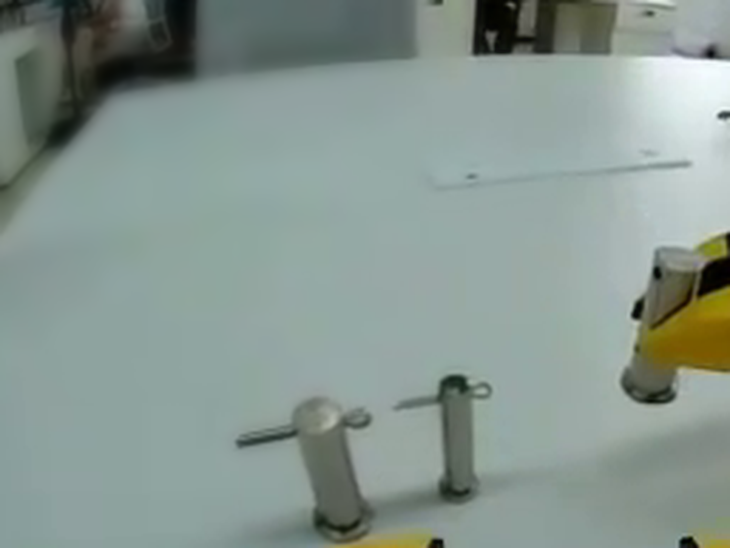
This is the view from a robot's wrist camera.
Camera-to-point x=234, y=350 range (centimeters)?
36.0 cm
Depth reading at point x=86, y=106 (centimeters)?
362.7 cm
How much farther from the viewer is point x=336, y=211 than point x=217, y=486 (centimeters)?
24.5 cm
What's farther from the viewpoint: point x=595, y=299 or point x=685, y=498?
point x=595, y=299
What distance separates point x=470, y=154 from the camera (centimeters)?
62.0 cm
